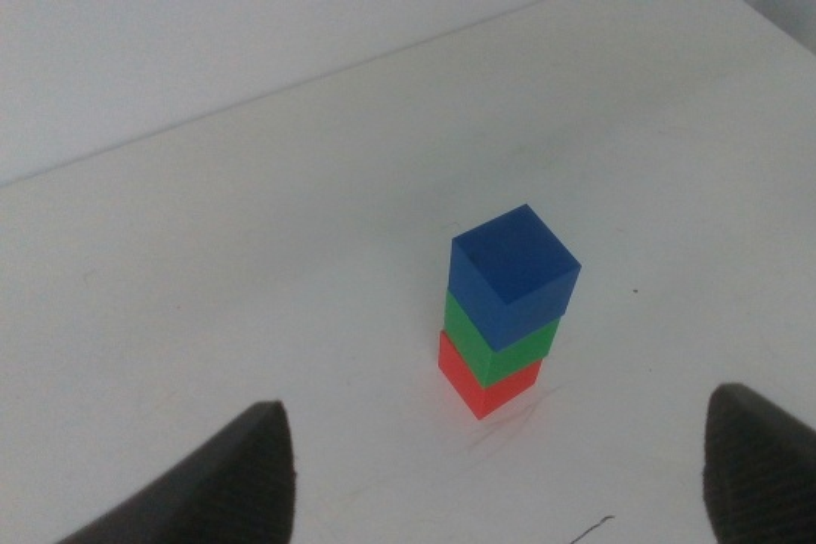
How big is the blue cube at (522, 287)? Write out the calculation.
Real size ≈ 6.7 cm
Opposite edges: (478, 227), (547, 322)
Apparent size = √((547 - 478)² + (322 - 227)²) = 117 px
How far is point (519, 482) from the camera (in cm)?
45.1
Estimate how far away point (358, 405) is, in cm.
47.9
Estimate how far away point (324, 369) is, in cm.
49.6
